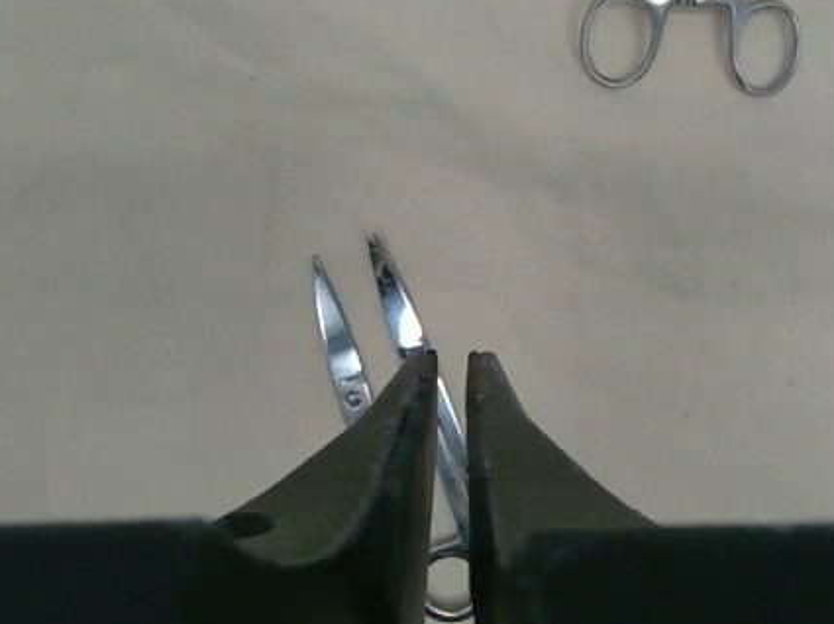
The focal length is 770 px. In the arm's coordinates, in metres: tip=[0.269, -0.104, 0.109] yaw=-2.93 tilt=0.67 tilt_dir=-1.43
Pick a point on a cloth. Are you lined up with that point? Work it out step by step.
Cloth: pixel (207, 22)
Going straight down, the gripper lands at: (449, 260)
Error right in the image ≈ -0.072 m
Error up in the image ≈ 0.072 m
Image right, in the arm's axes = (cos(yaw), sin(yaw)) = (cos(-2.93), sin(-2.93)) = (-0.978, -0.210)
Image up, in the arm's axes = (-sin(yaw), cos(yaw)) = (0.210, -0.978)
Move = error right × image right + error up × image up = -0.072 × (-0.978, -0.210) + 0.072 × (0.210, -0.978) = (0.086, -0.055) m
Goal = tip + move = (0.269, -0.104) + (0.086, -0.055) = (0.355, -0.159) m
Length of the move = √(0.086² + (-0.055)²) = 0.102 m
Lined up (within 0.02 m)? 0.102 ≥ 0.02, so no
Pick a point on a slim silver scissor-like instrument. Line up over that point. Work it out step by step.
Slim silver scissor-like instrument: pixel (740, 4)
Going straight down, the gripper lands at: (449, 260)
Error right in the image ≈ 0.089 m
Error up in the image ≈ 0.080 m
Image right, in the arm's axes = (cos(yaw), sin(yaw)) = (cos(-2.93), sin(-2.93)) = (-0.978, -0.210)
Image up, in the arm's axes = (-sin(yaw), cos(yaw)) = (0.210, -0.978)
Move = error right × image right + error up × image up = 0.089 × (-0.978, -0.210) + 0.080 × (0.210, -0.978) = (-0.070, -0.097) m
Goal = tip + move = (0.269, -0.104) + (-0.070, -0.097) = (0.199, -0.201) m
Length of the move = √((-0.070)² + (-0.097)²) = 0.120 m
Lined up before moving (within 0.02 m)? 0.120 ≥ 0.02, so no
